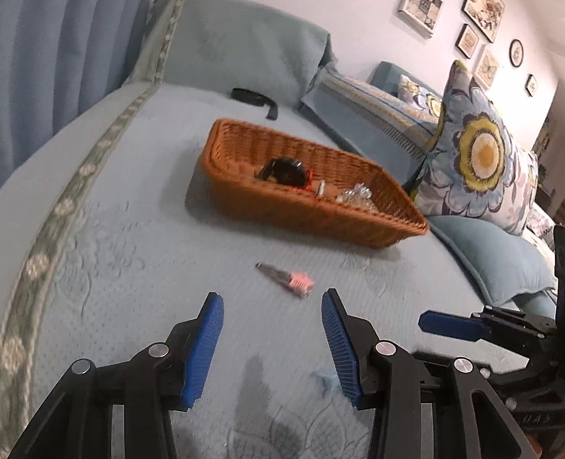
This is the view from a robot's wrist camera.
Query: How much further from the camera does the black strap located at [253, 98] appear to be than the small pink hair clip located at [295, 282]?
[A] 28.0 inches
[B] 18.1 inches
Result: [A]
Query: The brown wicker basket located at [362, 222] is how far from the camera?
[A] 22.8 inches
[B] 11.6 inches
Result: [B]
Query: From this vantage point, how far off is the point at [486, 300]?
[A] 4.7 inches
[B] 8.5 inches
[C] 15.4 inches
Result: [C]
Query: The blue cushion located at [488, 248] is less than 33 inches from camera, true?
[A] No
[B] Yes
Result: [B]
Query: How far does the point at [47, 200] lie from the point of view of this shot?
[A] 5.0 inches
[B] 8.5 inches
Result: [B]
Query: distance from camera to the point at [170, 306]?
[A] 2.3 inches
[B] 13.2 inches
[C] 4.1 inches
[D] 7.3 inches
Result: [D]
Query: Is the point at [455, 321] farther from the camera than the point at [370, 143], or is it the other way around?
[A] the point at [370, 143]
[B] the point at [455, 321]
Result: [A]
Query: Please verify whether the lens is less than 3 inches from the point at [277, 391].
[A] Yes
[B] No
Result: [B]
